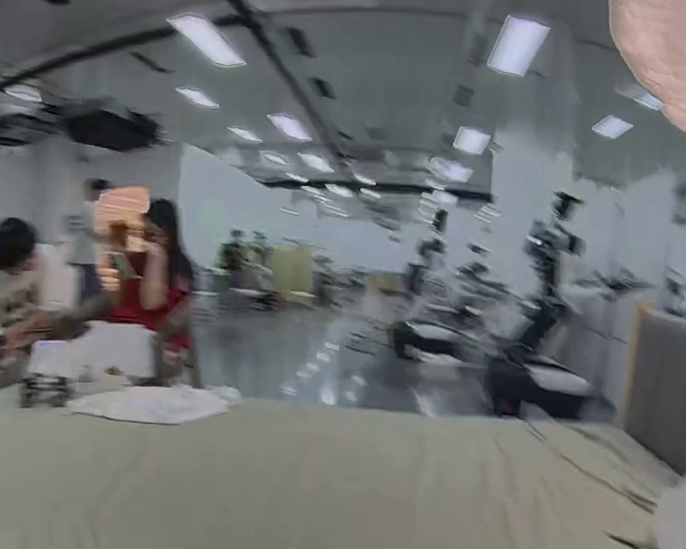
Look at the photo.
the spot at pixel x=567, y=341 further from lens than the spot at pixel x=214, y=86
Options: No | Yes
No
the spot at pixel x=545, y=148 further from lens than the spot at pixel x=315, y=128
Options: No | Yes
No
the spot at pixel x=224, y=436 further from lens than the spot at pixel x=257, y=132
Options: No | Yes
No
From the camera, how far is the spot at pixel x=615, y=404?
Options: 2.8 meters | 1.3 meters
2.8 meters
